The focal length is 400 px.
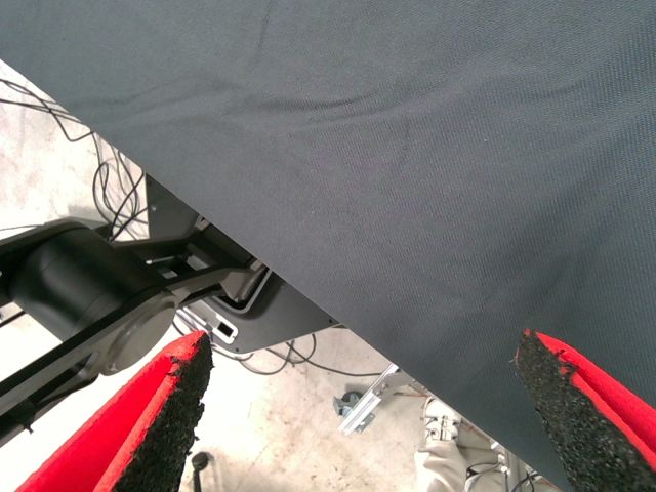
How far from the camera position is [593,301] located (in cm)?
16.1

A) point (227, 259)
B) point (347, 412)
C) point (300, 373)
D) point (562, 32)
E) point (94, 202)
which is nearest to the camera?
point (562, 32)

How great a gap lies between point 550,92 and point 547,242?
5.8 centimetres

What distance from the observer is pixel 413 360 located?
0.195 m

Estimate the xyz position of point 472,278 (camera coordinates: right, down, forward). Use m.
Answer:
(0.062, 0.011, 0.174)

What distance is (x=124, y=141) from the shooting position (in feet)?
0.688

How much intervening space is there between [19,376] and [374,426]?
4.200 feet

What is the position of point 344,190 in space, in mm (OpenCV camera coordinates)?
(7, -29, 180)

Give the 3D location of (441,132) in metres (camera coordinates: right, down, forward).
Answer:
(0.045, -0.049, 0.160)

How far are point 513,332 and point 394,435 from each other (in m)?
1.404

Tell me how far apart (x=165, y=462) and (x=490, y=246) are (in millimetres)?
143

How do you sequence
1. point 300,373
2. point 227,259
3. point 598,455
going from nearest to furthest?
point 598,455 → point 227,259 → point 300,373

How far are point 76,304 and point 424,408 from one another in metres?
1.124

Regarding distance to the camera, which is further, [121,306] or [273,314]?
[273,314]

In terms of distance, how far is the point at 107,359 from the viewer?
0.462 metres

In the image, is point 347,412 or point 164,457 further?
point 347,412

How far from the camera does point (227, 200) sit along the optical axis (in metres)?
0.201

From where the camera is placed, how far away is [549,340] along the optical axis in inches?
3.43

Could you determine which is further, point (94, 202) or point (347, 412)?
point (94, 202)

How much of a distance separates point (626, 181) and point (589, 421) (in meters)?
0.114

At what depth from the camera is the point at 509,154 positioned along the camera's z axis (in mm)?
155

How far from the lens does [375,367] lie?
53.47 inches

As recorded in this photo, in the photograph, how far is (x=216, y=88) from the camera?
185 millimetres
